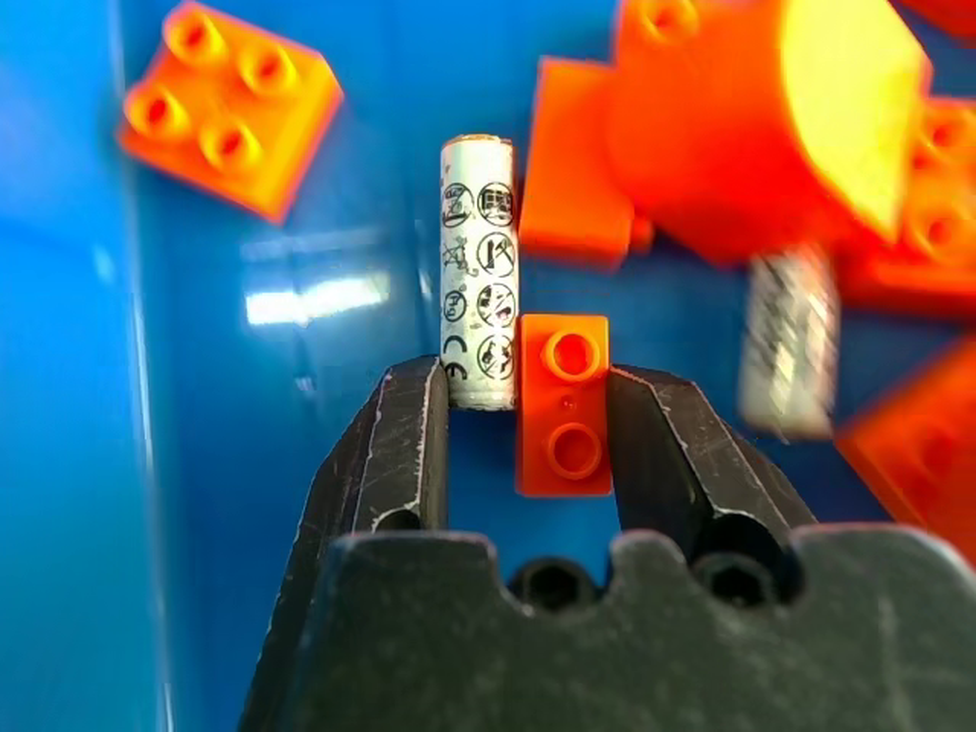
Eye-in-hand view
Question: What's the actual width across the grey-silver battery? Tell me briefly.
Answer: Best guess: 14 mm.

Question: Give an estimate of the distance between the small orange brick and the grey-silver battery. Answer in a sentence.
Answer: The distance is about 28 mm.

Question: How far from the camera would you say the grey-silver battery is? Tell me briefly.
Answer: Roughly 107 mm.

